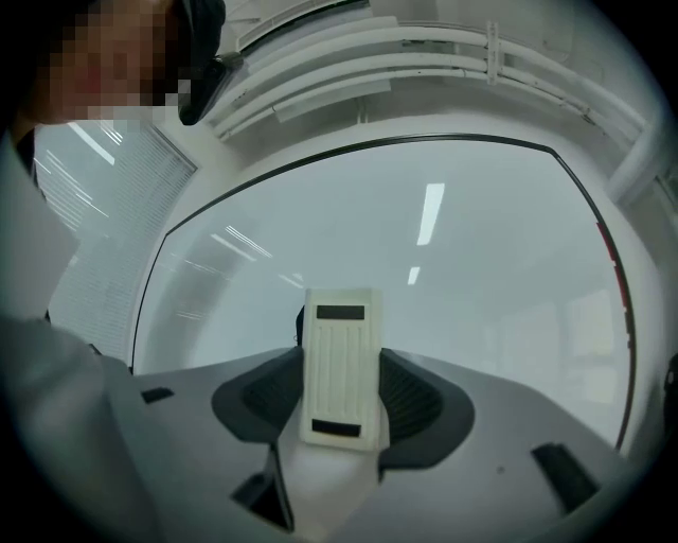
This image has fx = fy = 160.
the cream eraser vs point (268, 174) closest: cream eraser
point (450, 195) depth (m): 0.15
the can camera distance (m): not in the image
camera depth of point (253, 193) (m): 0.28
